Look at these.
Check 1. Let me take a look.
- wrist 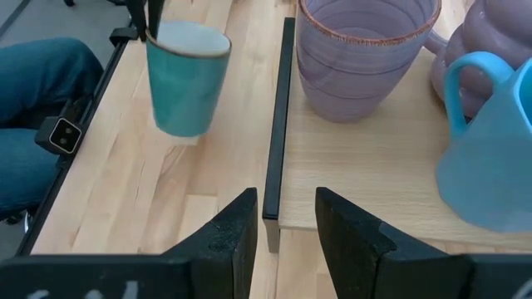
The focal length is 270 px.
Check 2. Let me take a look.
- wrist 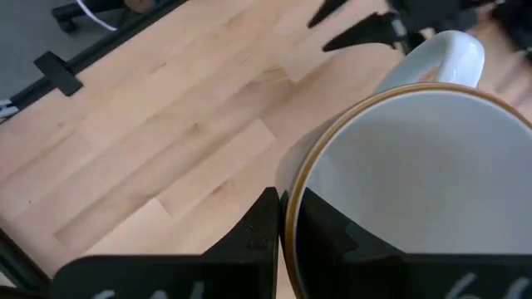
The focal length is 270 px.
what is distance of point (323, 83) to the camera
17.0 inches
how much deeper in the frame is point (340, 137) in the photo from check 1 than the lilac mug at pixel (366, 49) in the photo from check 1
2.9 inches
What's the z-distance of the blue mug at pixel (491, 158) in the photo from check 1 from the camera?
6.1 inches
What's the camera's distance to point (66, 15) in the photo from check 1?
72.5 inches
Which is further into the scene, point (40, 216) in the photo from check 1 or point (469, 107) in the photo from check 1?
Point (40, 216) in the photo from check 1
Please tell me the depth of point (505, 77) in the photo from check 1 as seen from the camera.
6.1 inches
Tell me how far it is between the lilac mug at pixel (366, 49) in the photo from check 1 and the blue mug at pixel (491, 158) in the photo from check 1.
3.8 inches
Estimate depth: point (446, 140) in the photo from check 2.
4.4 inches
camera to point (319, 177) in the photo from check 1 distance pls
8.9 inches
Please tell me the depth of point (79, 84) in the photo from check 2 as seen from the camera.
13.9 inches
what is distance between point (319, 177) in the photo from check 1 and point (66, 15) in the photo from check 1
92.3 inches
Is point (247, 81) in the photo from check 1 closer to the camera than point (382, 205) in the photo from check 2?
No
